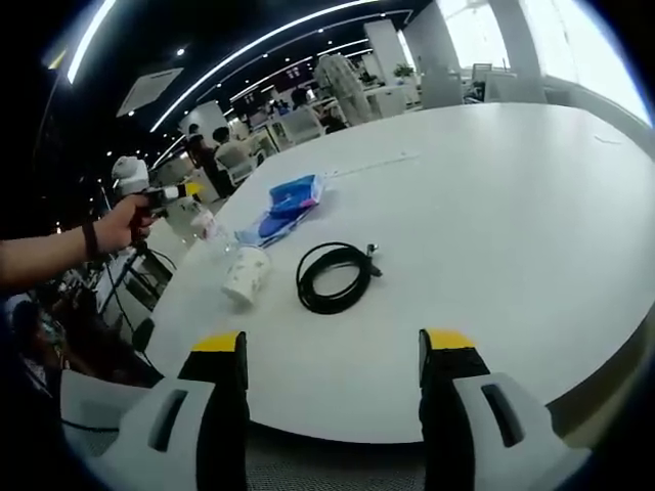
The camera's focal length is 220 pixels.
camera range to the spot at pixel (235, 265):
32.2 centimetres
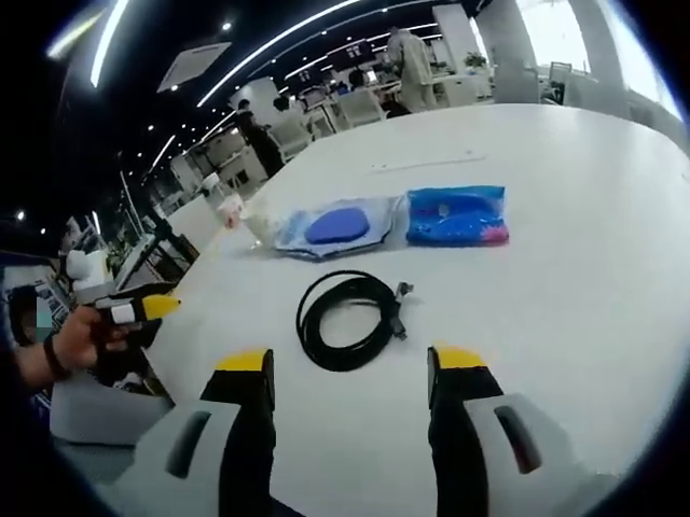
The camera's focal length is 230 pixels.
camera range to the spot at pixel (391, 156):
52.3 centimetres
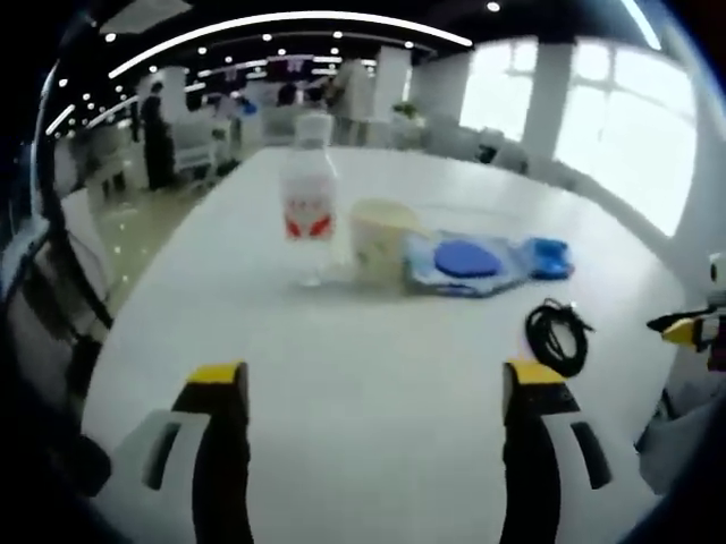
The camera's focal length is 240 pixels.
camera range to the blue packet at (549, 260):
34.8 centimetres
